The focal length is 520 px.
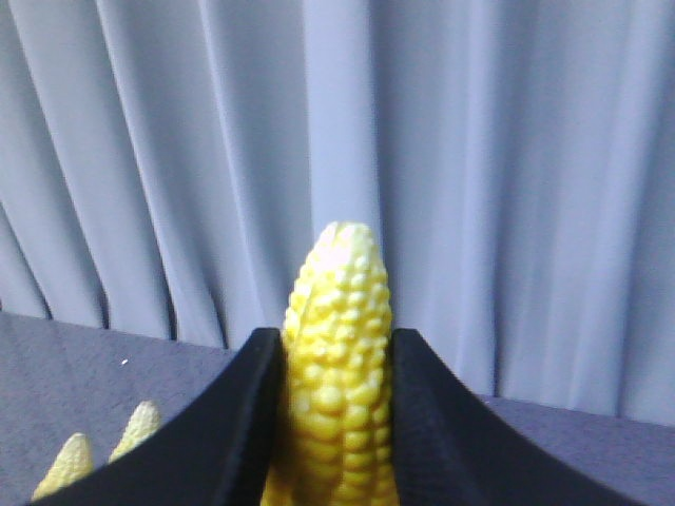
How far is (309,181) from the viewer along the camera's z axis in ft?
1.97

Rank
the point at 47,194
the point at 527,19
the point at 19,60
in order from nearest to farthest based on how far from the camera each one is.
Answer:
the point at 527,19 → the point at 19,60 → the point at 47,194

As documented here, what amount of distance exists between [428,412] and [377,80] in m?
0.47

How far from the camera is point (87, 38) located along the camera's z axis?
0.61 meters

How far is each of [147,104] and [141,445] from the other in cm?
60.5

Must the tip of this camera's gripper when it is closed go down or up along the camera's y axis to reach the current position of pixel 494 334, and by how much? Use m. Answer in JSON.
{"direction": "down", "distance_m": 0.079}

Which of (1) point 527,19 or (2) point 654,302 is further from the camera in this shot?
(2) point 654,302

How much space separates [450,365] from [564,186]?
0.26 m

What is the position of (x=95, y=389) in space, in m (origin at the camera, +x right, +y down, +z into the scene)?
(-0.330, 0.206, 0.721)

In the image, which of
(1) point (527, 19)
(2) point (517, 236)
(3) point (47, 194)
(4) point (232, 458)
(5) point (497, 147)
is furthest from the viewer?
(3) point (47, 194)

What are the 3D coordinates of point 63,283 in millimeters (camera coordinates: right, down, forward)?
(-434, 71, 839)

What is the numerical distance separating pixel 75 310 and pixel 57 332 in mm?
45

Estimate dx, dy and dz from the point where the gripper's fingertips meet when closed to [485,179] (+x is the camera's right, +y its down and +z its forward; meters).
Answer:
(0.142, -0.087, 0.384)

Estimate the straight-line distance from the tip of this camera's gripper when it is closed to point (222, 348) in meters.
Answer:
0.69

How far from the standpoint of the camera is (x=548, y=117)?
482 millimetres

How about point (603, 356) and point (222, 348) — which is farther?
point (222, 348)

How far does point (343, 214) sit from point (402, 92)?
147 millimetres

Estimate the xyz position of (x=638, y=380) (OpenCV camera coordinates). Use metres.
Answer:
(0.322, 0.151, 0.566)

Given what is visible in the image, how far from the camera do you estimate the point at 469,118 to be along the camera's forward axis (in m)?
0.48

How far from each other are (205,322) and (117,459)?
2.349ft

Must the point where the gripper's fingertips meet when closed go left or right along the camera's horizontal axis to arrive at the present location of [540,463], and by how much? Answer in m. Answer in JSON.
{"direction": "right", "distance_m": 0.026}

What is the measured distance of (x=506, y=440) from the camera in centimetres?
7.5

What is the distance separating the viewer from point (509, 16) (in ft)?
1.46

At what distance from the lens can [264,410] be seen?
90 mm

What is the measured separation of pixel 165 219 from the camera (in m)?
0.68

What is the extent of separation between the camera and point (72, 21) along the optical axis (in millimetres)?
602
